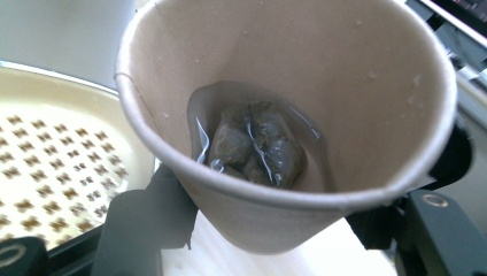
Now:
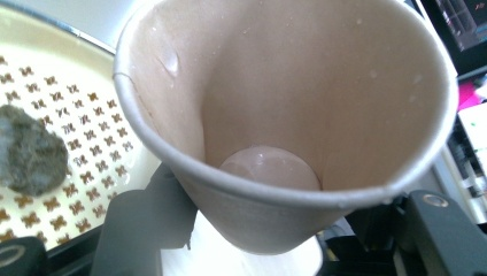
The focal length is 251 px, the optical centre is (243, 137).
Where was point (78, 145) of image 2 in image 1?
[67, 178]
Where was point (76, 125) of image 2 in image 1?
[64, 160]
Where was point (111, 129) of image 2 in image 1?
[103, 158]
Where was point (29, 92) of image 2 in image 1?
[16, 138]
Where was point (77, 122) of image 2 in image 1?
[66, 157]
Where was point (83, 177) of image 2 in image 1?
[73, 209]
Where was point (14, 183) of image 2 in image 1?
out of view
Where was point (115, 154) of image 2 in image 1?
[108, 182]
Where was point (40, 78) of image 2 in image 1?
[28, 124]
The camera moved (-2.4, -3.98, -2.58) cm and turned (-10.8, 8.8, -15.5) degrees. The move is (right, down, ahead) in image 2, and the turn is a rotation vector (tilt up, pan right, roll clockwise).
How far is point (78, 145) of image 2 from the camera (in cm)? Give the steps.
In image 1: (67, 178)
Lens distortion: small
Without the rotation = (67, 178) rotated by (10.8, -8.8, 15.5) degrees = (2, 72)
Disparity in x = 2 − 78 = -76 px
Pixels from centre = 2 − 243 = -241 px
Depth = (focal length × move right − pixels from centre × move ahead) ÷ disparity = (251 × (-2.4) − (-241) × (-2.58)) ÷ (-76) = (-602.4 − 621.78) ÷ (-76) = -1224.18 ÷ (-76) = 16.1 cm
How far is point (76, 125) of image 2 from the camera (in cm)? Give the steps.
In image 1: (64, 160)
Lens distortion: small
Without the rotation = (64, 160) rotated by (10.8, -8.8, 15.5) degrees = (1, 50)
Disparity in x = 1 − 76 = -75 px
Pixels from centre = 1 − 243 = -242 px
Depth = (focal length × move right − pixels from centre × move ahead) ÷ disparity = (251 × (-2.4) − (-242) × (-2.58)) ÷ (-75) = (-602.4 − 624.36) ÷ (-75) = -1226.76 ÷ (-75) = 16.4 cm
